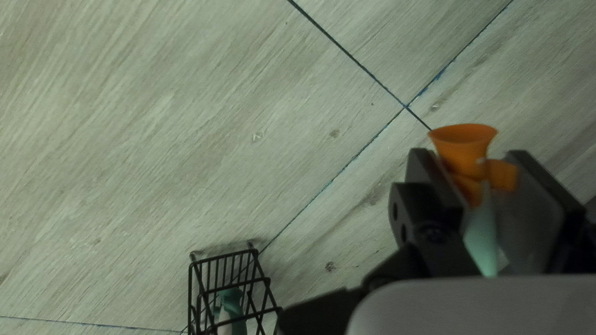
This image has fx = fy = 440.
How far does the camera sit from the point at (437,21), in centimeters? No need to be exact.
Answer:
31 cm from the camera.
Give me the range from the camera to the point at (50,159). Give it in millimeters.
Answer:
Somewhere near 252 mm.
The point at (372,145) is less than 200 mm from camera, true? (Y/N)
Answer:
N
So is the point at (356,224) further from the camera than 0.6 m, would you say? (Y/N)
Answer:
N
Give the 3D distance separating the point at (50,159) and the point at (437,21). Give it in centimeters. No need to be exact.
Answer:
Close to 26 cm.
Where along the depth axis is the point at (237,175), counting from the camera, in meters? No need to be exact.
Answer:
Approximately 0.32 m.
